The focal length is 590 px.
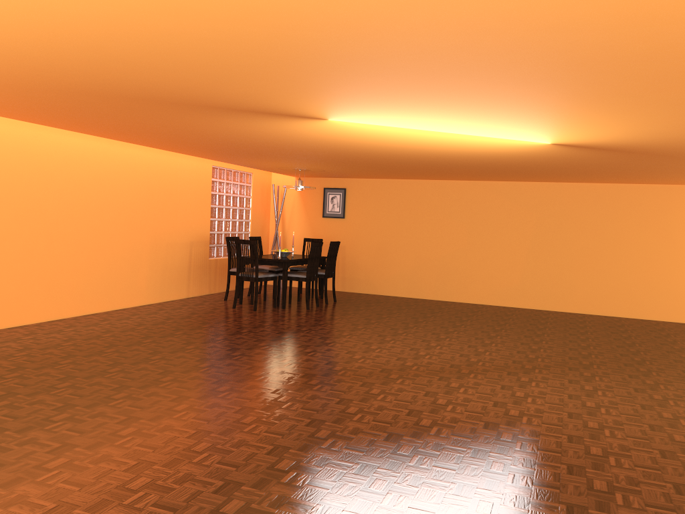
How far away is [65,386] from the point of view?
138 inches

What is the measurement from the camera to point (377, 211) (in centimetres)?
878

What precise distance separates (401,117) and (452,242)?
16.1 ft

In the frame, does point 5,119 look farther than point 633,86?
Yes

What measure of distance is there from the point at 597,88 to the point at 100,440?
2.79 m

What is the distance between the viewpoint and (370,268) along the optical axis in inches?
349

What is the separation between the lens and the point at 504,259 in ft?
26.8

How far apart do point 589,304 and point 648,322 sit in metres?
0.75

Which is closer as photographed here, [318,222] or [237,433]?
[237,433]

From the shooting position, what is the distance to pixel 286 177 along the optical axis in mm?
9297

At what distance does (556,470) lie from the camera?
262cm

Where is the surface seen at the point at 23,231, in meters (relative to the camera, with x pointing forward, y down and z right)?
(5.20, -0.23, -2.79)

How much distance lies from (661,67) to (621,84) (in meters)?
0.30

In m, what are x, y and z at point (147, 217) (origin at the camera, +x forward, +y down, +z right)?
(6.70, -0.45, -2.20)

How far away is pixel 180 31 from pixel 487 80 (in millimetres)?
1341

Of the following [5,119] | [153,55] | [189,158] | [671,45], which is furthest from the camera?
[189,158]

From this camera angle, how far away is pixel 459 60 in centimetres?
238

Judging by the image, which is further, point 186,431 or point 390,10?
point 186,431

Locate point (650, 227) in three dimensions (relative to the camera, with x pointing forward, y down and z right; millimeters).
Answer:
(7495, -368, 3892)

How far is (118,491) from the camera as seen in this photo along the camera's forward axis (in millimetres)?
2222

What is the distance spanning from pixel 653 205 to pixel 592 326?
6.38ft

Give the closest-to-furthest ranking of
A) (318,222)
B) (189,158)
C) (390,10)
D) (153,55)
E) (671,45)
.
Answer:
(390,10), (671,45), (153,55), (189,158), (318,222)

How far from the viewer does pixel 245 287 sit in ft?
29.0
